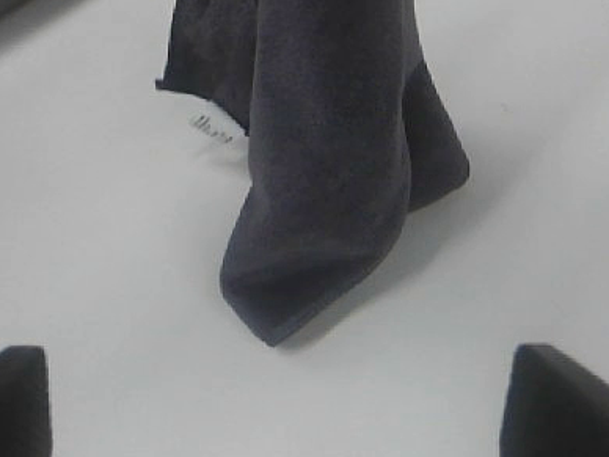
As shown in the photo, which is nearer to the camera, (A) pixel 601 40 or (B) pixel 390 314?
(B) pixel 390 314

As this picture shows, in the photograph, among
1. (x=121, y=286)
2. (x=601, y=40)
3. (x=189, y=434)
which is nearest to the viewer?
(x=189, y=434)

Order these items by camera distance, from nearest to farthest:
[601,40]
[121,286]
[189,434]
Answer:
[189,434] < [121,286] < [601,40]

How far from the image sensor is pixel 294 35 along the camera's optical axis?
0.211 m

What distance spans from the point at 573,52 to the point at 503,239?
117mm

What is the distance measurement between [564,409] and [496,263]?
0.221m

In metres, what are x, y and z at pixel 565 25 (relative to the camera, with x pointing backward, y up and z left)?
(-0.394, 0.101, -0.130)

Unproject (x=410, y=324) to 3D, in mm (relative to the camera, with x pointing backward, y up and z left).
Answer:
(-305, -37, -41)

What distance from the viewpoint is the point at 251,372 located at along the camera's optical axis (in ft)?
0.979

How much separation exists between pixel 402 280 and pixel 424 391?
0.047m

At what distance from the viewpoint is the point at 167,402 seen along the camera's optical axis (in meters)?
0.293

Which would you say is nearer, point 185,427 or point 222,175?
point 185,427

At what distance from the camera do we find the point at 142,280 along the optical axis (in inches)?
12.78

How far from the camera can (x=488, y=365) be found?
29.4cm

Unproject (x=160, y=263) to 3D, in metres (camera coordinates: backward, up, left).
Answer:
(-0.329, -0.015, 0.061)

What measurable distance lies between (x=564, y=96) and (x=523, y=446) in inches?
11.12

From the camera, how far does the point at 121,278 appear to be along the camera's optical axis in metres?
0.326

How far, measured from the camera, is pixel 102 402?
0.294 meters

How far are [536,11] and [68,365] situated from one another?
282mm

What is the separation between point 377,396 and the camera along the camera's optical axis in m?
0.290

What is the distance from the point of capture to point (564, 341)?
0.978 feet

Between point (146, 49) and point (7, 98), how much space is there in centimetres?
7.5
